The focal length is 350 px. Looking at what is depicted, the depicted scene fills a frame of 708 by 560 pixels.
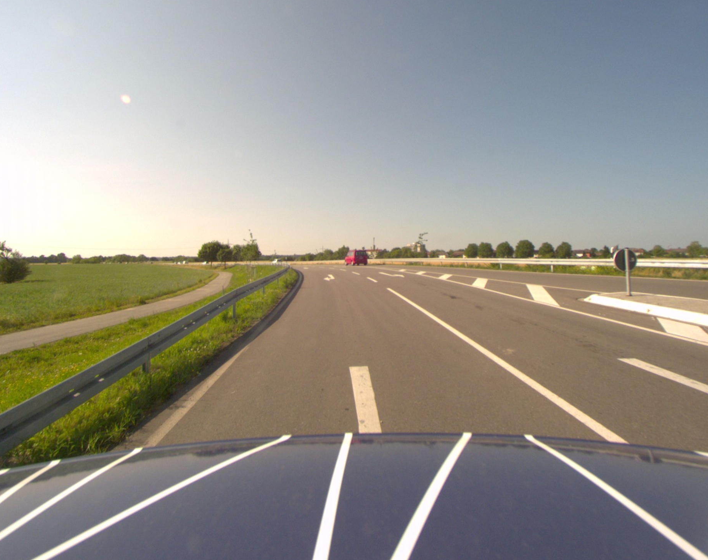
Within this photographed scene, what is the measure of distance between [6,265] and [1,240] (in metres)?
4.33

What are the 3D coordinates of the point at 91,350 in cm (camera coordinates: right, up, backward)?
(-743, -197, -996)

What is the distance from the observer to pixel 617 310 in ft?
28.3

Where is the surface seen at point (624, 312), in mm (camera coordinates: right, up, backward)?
(6399, -746, -8439)

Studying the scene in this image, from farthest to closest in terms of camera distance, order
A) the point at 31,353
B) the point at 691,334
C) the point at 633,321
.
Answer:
the point at 31,353 > the point at 633,321 > the point at 691,334

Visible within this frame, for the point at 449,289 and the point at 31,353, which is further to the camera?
the point at 449,289

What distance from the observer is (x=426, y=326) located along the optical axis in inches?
310

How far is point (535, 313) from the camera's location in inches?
349

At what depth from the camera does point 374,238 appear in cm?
6029

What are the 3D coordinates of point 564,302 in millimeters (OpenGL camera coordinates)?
(6046, -623, -10230)

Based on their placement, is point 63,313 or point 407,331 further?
point 63,313

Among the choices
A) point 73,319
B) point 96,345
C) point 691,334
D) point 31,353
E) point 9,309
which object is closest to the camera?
point 691,334

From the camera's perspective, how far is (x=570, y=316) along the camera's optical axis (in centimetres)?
831

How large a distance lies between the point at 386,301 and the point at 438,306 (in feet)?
6.28

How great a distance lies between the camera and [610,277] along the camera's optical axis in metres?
16.9

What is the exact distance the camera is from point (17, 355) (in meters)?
8.87

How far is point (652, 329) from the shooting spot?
6958mm

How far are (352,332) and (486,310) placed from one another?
403cm

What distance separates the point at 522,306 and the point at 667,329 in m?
3.29

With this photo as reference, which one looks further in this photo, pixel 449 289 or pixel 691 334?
pixel 449 289

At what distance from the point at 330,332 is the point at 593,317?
599cm

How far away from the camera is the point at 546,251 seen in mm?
41520

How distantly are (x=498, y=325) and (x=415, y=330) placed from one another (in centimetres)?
182
